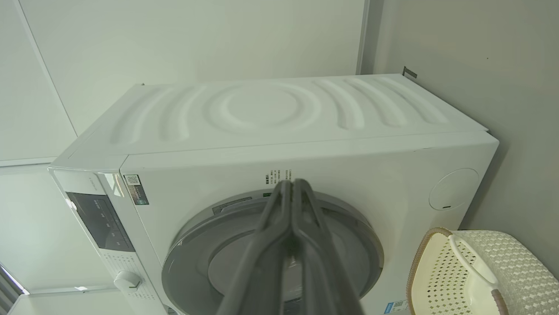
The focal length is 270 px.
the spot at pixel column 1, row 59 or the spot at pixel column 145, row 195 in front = the spot at pixel column 145, row 195
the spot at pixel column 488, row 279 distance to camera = 37.8 cm
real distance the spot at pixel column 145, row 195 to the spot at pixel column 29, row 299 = 142.3 cm
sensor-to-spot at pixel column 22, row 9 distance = 72.7 cm
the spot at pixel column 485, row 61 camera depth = 47.0 cm
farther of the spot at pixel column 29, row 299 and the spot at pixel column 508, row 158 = the spot at pixel column 29, row 299
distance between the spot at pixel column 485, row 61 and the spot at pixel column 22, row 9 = 111.2 cm
